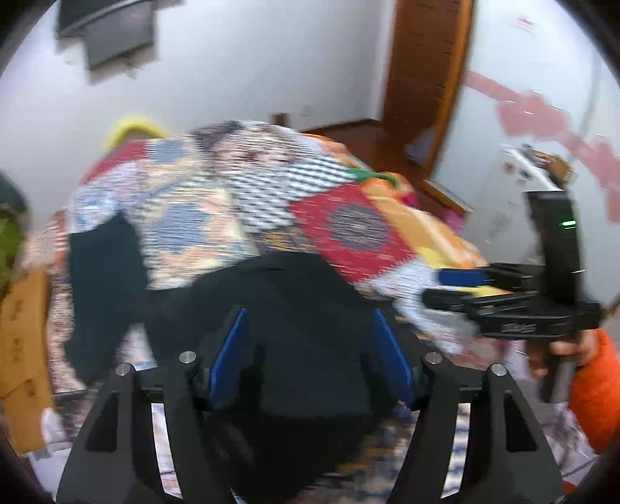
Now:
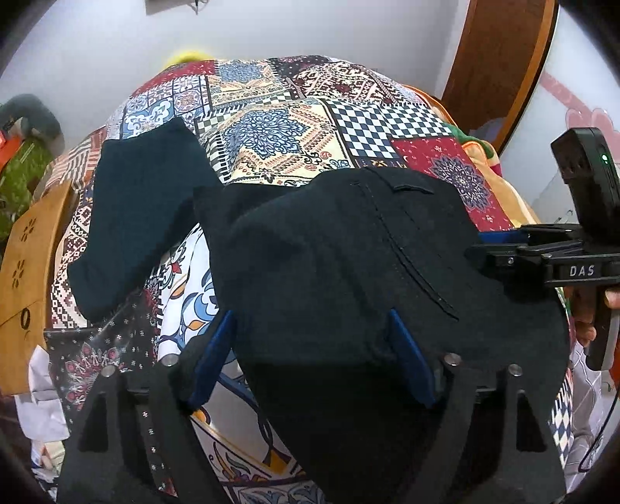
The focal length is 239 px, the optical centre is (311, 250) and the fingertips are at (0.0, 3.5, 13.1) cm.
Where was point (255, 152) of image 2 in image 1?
[167, 253]
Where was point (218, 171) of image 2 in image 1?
[146, 268]
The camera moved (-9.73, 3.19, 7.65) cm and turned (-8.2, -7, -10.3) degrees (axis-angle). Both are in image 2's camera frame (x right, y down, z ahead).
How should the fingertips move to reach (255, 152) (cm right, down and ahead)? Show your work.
In image 1: (167, 253)
Lens distortion: too large to triangulate
Estimated depth: about 23.2 cm
Right of the camera: about -5.9 cm
Down from the camera: about -10.3 cm
From the fingertips = (right, down, depth) - fingertips = (-5.9, -10.3, 23.2) - (0.0, 3.5, 13.1) = (-5.9, -13.8, 10.1) cm
Is that point where the fingertips would close? no
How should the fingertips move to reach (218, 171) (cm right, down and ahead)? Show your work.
In image 1: (146, 268)
Lens distortion: too large to triangulate
Estimated depth: about 25.5 cm
Right of the camera: about -11.0 cm
Down from the camera: about -9.2 cm
From the fingertips = (right, down, depth) - fingertips = (-11.0, -9.2, 25.5) - (0.0, 3.5, 13.1) = (-11.0, -12.7, 12.4) cm
Is that point where the fingertips would close? no
